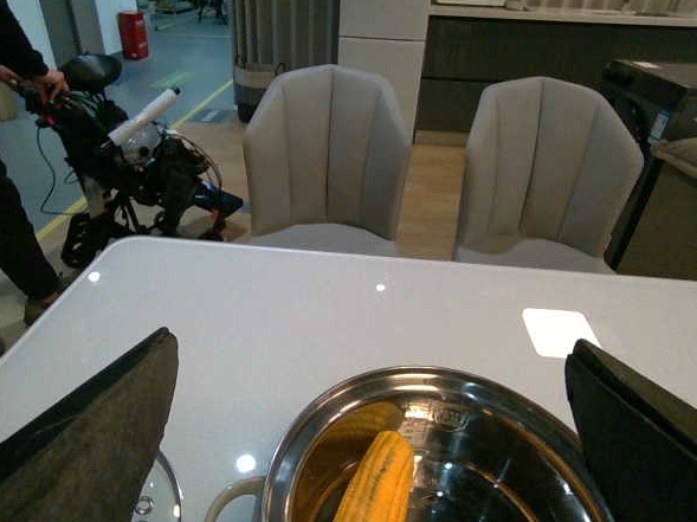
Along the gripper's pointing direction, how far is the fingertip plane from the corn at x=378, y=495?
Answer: Around 12.4 centimetres to go.
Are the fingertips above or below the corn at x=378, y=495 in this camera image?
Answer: The fingertips appear above the corn at x=378, y=495 in the camera image.
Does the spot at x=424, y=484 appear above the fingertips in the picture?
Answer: No.
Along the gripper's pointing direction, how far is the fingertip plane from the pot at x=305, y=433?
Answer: Around 15.1 centimetres to go.
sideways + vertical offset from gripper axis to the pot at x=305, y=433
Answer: You'd move 2.4 centimetres left and 21.6 centimetres down.
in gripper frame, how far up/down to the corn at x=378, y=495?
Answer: Move 24.8 centimetres down.
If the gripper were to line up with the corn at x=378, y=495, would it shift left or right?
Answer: Should be right.
